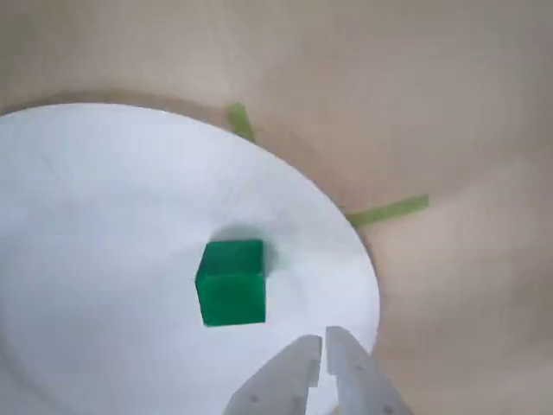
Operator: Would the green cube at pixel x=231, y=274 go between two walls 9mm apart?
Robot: nope
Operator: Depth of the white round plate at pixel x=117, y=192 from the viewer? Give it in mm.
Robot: 91mm
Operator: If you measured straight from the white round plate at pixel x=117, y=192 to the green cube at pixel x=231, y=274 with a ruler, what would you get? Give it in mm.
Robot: 43mm
